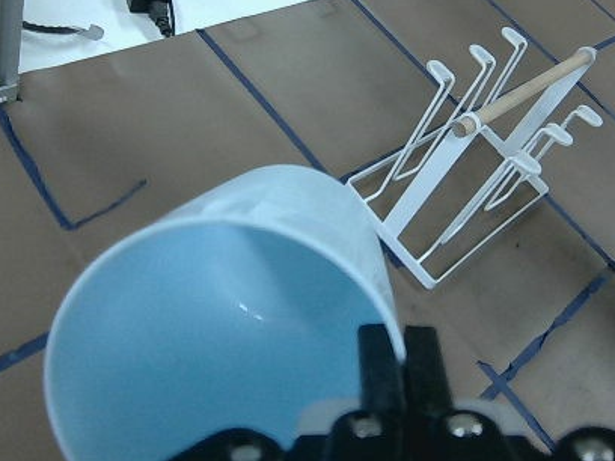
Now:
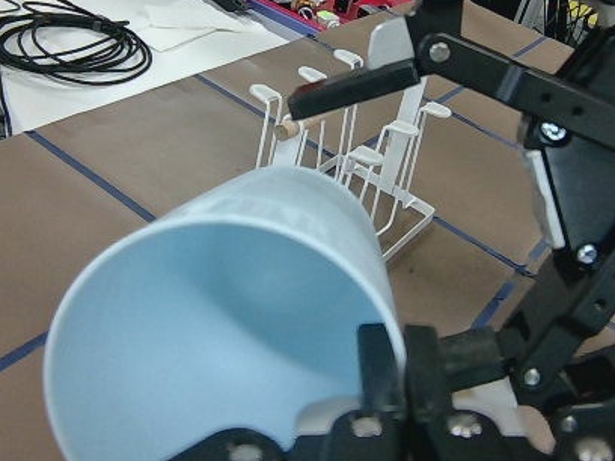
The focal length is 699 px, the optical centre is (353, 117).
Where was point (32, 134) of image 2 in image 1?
[202, 34]
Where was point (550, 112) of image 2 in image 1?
moved
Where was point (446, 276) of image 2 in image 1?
[548, 259]
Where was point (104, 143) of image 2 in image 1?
[264, 57]
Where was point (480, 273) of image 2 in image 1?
[577, 262]
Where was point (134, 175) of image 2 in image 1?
[289, 97]
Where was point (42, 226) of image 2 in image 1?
[211, 137]
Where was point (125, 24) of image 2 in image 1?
out of view
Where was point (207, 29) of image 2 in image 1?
out of view
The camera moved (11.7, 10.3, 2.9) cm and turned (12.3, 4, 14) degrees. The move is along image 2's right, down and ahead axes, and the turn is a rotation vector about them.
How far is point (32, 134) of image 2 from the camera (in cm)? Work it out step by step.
Same point in image 1: (202, 34)
Lens distortion: small
Corrected for the turn = (202, 34) rotated by (-12.3, -4, -14) degrees = (152, 229)
Parallax in x = 152 − 32 = 120 px
Pixels from centre = 152 − 353 = -201 px
Depth = (focal length × move right − pixels from centre × move ahead) ÷ parallax = (699 × 11.7 − (-201) × 2.9) ÷ 120 = (8178.3 − (-582.9)) ÷ 120 = 8761.2 ÷ 120 = 73.0 cm
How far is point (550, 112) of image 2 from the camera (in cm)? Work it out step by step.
Same point in image 1: it moved, so can't triangulate
Estimated depth ≈ 18.4 cm
